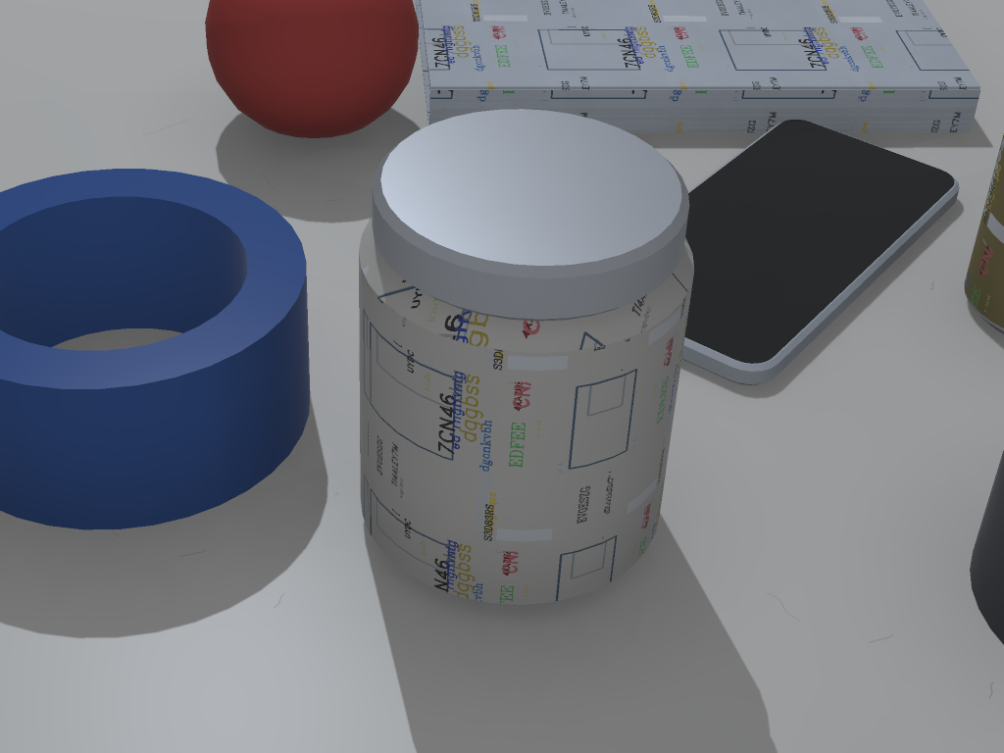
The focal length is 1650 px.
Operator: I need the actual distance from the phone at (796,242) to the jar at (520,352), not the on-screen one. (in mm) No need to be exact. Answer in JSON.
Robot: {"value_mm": 213}
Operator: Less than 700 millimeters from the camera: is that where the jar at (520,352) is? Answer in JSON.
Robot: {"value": true}
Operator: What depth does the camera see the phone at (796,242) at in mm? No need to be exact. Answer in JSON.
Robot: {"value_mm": 558}
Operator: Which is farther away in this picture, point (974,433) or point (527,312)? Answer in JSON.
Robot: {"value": "point (974,433)"}
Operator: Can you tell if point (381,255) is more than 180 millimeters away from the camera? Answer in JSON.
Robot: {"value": true}
